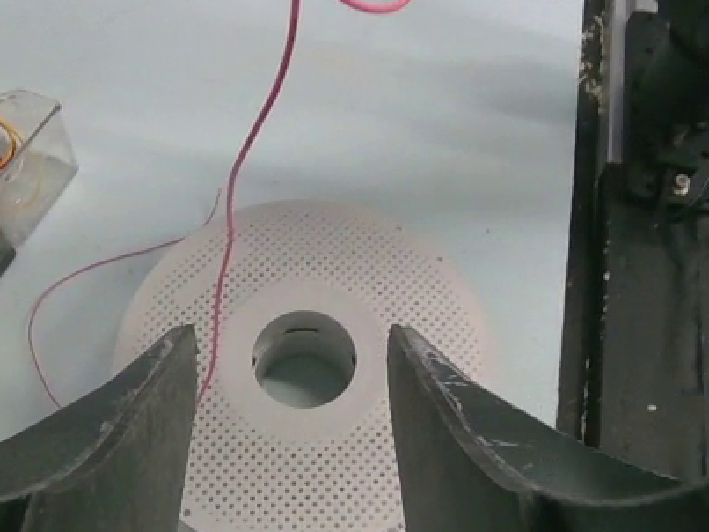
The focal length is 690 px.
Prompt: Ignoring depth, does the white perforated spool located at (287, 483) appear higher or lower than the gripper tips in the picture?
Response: lower

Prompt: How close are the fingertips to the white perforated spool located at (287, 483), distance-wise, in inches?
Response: 7.8 inches

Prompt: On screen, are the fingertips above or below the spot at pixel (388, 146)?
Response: below

